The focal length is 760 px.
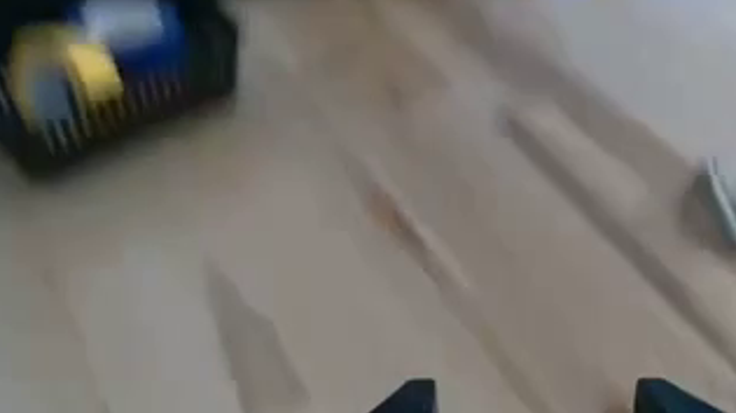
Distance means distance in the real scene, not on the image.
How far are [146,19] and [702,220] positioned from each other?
0.36m

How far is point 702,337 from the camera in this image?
36.0 cm

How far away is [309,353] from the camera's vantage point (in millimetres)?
372

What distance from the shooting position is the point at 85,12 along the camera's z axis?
52.1cm

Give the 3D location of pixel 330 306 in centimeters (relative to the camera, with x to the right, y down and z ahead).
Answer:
(-1.8, 5.2, 39.1)

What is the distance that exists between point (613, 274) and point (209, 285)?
0.21 m

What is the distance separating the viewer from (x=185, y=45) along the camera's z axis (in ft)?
1.62

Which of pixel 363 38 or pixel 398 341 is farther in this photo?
pixel 363 38

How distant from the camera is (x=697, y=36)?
543mm

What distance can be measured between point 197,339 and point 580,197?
0.23 m

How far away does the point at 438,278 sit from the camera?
0.40 meters

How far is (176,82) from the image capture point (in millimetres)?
477

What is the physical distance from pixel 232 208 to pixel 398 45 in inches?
7.22

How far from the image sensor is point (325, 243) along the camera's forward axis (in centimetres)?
42.2

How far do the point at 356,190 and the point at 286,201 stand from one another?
0.04 meters

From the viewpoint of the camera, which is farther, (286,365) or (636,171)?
(636,171)

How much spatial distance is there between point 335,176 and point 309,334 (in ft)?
0.38

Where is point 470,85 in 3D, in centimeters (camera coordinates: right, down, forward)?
(7.0, -8.1, 51.6)

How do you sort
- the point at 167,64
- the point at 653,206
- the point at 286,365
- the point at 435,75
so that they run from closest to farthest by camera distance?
the point at 286,365, the point at 653,206, the point at 167,64, the point at 435,75

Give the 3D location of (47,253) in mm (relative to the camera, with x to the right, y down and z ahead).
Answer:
(-169, 26, 430)

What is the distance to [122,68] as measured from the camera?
0.47m

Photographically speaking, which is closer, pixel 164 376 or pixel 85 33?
pixel 164 376

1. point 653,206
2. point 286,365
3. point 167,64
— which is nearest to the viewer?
point 286,365
